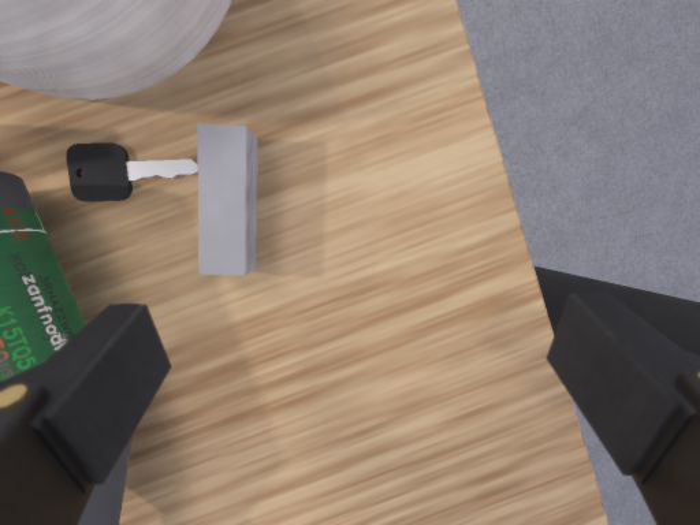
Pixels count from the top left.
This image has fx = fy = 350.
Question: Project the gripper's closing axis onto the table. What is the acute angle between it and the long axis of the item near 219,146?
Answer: About 86 deg.

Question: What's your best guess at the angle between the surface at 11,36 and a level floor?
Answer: About 87 deg.

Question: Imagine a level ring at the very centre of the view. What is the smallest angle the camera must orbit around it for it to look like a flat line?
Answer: About 82 deg.

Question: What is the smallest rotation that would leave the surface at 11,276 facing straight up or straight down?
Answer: About 70 deg.

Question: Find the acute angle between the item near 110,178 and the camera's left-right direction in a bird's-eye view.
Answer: About 3 deg.

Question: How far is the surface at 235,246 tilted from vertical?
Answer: About 90 deg.

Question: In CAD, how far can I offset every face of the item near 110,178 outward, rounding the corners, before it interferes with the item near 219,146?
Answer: About 0.7 cm.

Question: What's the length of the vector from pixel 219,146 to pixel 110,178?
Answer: About 6.2 cm.

